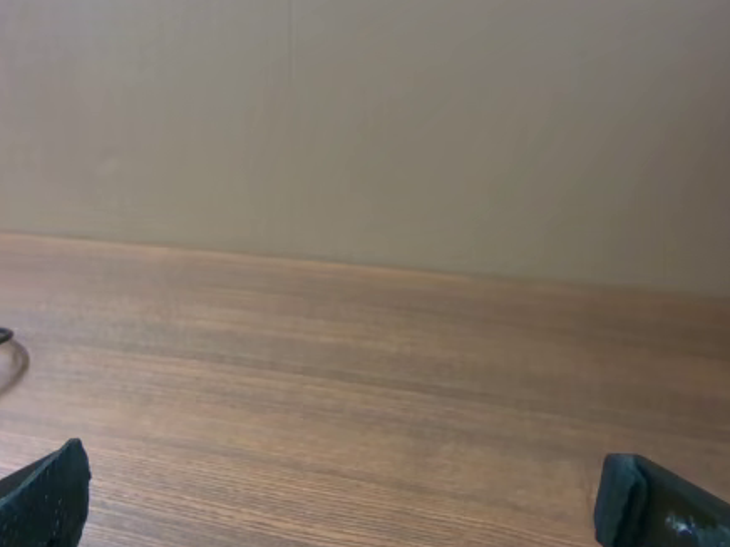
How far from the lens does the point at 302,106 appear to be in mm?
588

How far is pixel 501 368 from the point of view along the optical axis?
45.3 centimetres

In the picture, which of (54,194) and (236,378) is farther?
(54,194)

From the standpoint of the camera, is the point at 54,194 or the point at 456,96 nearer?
the point at 456,96

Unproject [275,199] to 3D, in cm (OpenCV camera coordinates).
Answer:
(-10.6, -8.7, 63.8)

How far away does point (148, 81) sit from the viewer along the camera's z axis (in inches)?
23.87

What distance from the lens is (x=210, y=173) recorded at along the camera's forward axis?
2.094ft

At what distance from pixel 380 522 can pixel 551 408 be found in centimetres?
16.7

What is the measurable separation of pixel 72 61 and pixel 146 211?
0.187 m

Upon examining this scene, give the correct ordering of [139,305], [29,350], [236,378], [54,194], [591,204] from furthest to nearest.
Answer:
[54,194] → [591,204] → [139,305] → [29,350] → [236,378]

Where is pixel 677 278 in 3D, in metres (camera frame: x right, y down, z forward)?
(0.339, 0.006, 0.595)

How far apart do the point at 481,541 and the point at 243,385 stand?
212 mm

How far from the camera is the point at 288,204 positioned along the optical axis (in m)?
0.637

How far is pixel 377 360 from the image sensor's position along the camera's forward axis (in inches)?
18.19

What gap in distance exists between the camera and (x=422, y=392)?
1.384 feet

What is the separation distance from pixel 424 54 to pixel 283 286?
280 mm

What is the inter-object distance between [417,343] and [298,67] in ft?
1.035

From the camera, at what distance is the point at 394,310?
0.542m

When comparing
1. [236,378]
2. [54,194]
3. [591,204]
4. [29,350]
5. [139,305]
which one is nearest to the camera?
[236,378]

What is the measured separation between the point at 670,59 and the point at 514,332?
0.965 ft

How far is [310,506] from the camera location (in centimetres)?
31.8

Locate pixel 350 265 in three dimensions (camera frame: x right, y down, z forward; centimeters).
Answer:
(-1.7, -1.0, 64.5)

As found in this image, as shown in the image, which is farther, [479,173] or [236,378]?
[479,173]
